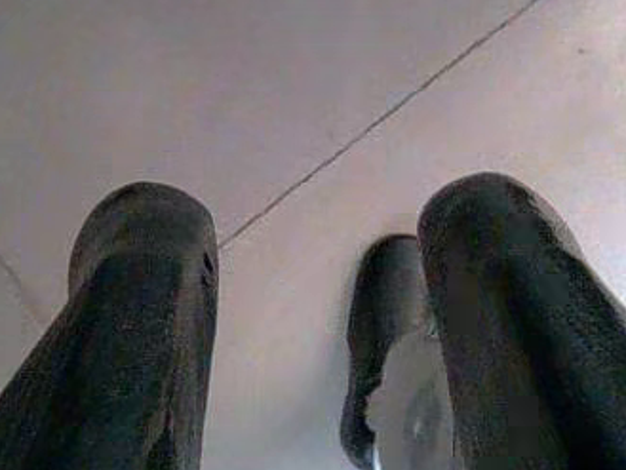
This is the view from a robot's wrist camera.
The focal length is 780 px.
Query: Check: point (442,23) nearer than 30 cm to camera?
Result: No
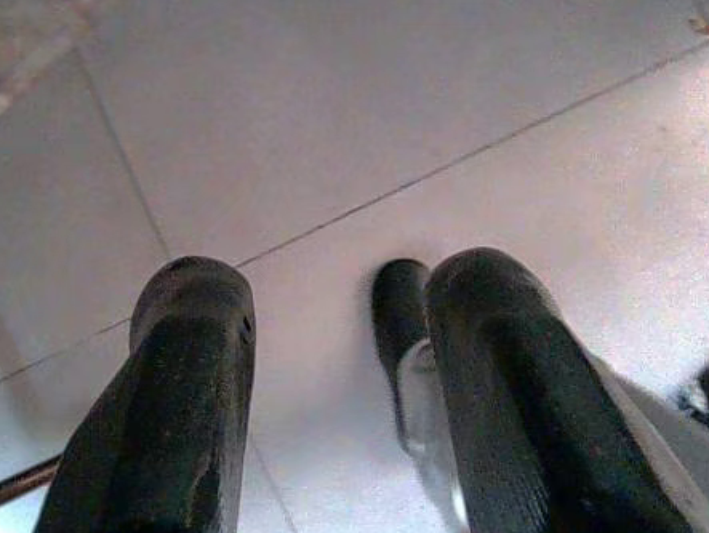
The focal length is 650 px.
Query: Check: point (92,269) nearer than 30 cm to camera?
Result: No
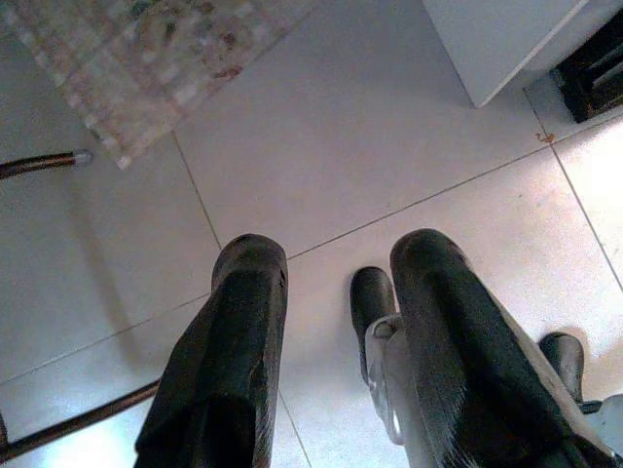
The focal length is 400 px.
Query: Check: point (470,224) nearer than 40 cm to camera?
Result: No
